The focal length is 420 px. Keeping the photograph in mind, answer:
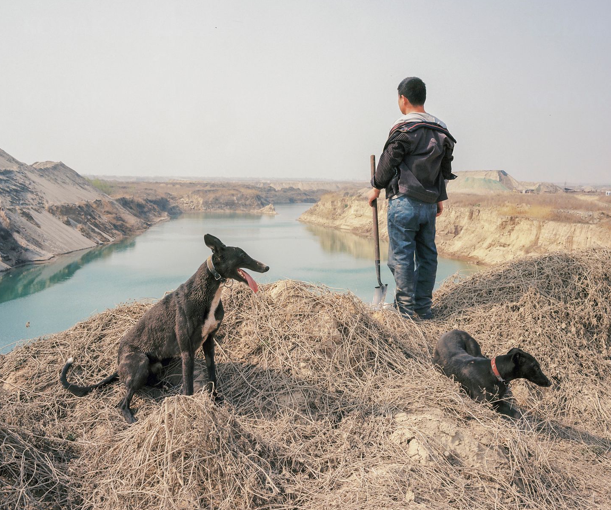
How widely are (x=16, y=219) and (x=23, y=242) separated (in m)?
2.38

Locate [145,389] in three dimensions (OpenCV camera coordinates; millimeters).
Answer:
(-1418, 1197, 3705)

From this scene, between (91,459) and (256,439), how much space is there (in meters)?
1.16

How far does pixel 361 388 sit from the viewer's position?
143 inches

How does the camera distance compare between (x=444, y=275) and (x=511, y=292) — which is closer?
(x=511, y=292)

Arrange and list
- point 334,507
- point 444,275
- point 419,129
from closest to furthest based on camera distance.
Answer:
point 334,507 → point 419,129 → point 444,275

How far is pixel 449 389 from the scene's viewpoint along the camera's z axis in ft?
11.6

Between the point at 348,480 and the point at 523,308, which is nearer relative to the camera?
the point at 348,480

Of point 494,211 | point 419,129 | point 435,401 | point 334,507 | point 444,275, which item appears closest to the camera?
point 334,507

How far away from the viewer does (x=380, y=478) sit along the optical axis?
249 centimetres

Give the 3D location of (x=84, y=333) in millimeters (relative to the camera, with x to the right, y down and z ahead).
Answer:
(-2368, 840, 4492)

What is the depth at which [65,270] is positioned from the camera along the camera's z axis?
23.1 meters

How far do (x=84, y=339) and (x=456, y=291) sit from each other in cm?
467

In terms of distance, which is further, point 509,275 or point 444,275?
point 444,275

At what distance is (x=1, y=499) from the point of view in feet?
7.69

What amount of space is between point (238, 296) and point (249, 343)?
653mm

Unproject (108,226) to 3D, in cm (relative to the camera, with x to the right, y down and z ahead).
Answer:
(-1731, -248, 3689)

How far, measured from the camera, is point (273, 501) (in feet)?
8.08

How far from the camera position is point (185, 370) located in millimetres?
3417

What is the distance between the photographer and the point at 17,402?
3.53 m

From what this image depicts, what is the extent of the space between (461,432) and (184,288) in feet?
7.93

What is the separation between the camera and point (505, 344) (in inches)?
187

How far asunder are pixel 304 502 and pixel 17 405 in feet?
8.50
